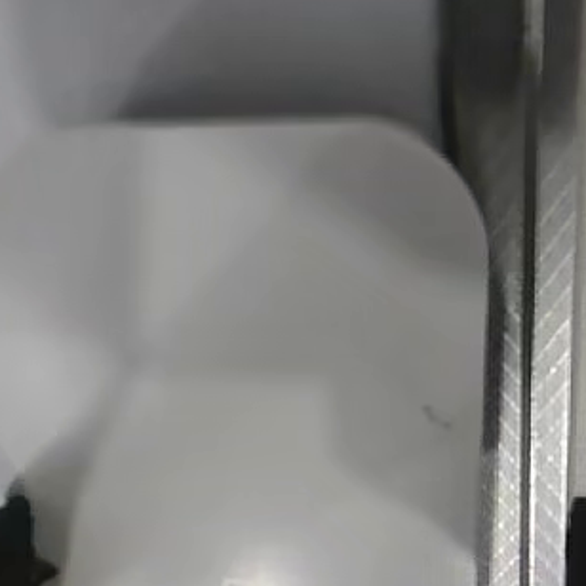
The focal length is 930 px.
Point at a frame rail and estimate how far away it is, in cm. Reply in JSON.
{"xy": [552, 330], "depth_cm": 14.3}
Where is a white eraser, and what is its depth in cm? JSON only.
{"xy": [263, 484], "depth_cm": 11.7}
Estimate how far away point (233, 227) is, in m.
0.109
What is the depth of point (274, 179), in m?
0.107
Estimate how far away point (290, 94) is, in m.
0.131
